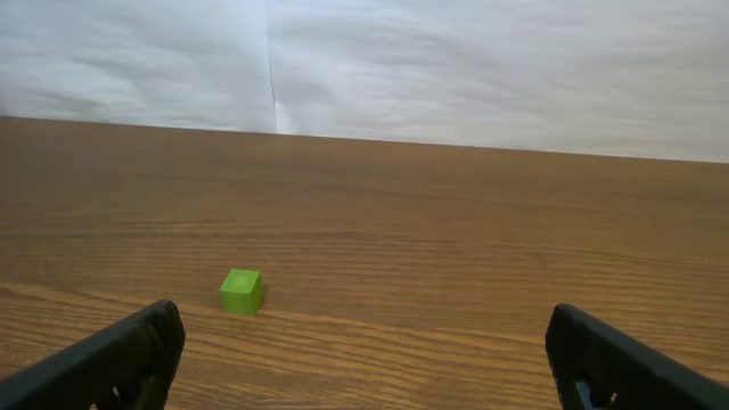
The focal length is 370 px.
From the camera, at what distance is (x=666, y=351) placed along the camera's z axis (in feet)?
0.958

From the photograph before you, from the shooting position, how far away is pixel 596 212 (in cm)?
46.3

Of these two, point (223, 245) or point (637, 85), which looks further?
point (637, 85)

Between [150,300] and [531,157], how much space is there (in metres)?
0.556

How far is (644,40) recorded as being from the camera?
0.518 meters

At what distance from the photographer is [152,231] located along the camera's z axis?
0.416 meters

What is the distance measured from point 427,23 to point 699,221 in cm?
43.4

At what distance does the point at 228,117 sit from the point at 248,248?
13.94 inches

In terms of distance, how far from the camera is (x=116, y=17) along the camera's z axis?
0.586 metres

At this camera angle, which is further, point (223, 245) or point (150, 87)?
point (150, 87)

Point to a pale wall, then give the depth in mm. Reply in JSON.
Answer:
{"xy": [457, 68], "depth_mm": 569}

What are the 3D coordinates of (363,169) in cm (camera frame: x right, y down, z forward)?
(0.2, -5.9, 55.3)

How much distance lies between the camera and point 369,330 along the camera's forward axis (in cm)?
30.5

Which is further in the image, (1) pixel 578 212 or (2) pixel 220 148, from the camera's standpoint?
(2) pixel 220 148

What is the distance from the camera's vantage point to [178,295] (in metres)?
0.335

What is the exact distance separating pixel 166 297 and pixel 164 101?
1.490 ft

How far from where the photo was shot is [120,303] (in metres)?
0.324

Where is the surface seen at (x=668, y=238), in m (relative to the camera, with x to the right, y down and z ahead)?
(0.346, 0.034, 0.420)
